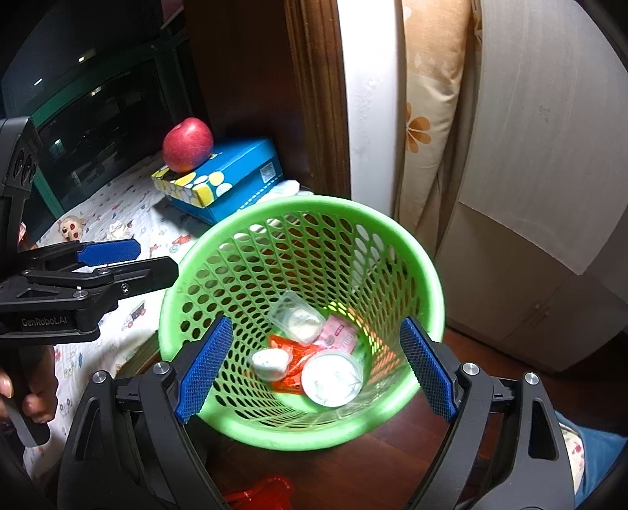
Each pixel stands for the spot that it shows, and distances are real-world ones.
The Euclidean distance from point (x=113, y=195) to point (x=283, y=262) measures 722mm.
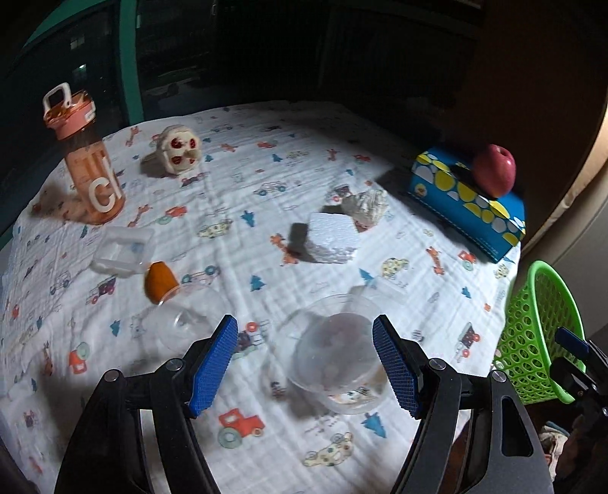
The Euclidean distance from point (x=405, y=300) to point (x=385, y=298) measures 26mm.
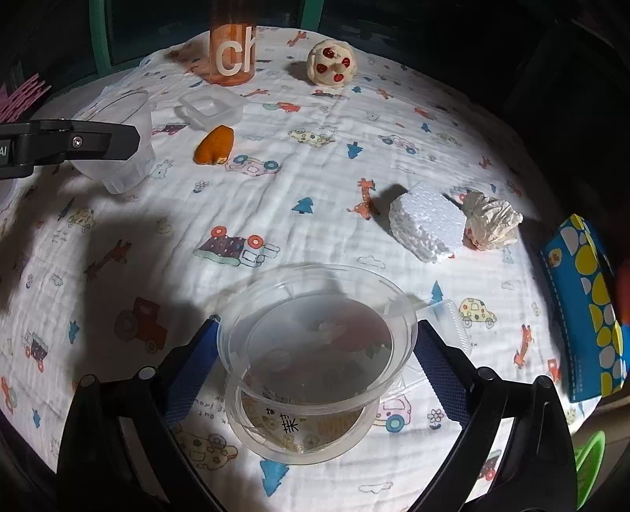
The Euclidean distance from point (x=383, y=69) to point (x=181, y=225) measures 539mm.
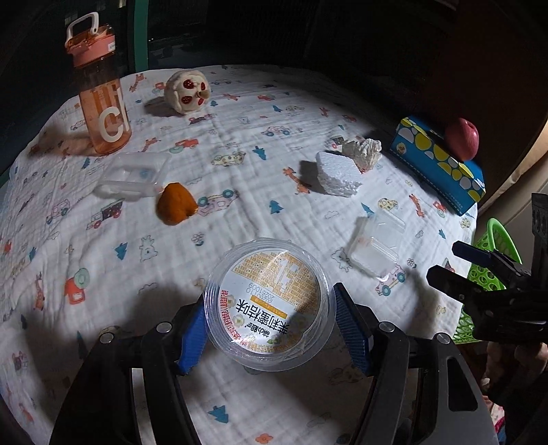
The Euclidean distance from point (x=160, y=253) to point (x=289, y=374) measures 163mm.
